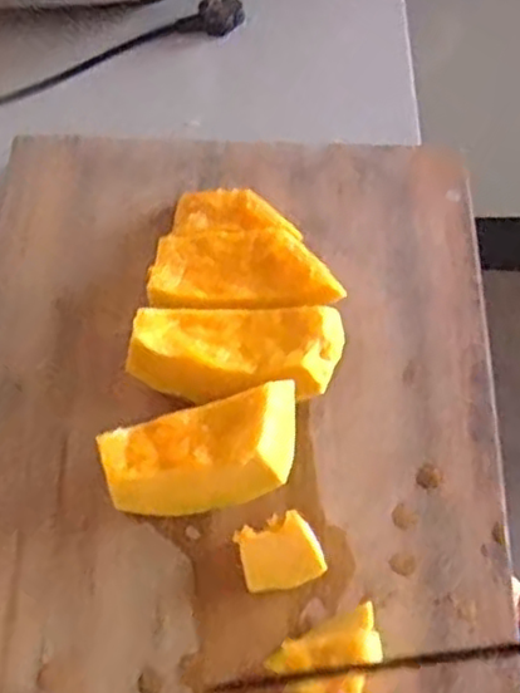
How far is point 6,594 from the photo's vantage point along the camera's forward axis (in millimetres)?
473

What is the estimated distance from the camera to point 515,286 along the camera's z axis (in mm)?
1513

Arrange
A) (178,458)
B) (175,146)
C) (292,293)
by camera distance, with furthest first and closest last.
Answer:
(175,146)
(292,293)
(178,458)

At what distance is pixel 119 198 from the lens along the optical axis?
0.55m

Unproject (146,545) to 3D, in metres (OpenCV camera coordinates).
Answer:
(-0.065, 0.114, 0.475)

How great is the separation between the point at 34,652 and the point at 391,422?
24.2cm

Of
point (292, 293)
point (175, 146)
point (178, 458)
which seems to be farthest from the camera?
point (175, 146)

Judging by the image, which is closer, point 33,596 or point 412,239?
point 33,596

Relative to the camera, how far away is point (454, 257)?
0.55m

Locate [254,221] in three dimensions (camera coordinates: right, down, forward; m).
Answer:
(-0.004, -0.081, 0.529)

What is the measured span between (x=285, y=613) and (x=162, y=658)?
71mm

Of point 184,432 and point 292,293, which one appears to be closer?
point 184,432

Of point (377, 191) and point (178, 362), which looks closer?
point (178, 362)

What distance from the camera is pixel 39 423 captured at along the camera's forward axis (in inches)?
19.94

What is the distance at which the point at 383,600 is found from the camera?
18.33 inches

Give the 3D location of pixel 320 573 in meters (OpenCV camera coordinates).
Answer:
(0.034, 0.125, 0.460)

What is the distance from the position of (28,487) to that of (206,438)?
11.9 centimetres

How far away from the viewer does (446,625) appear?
0.46 metres

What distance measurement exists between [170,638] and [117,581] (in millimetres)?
43

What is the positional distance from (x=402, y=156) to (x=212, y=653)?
1.173ft

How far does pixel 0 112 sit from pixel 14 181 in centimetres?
11.4

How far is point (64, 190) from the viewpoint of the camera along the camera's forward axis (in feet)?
1.82

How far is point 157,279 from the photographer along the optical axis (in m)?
0.52
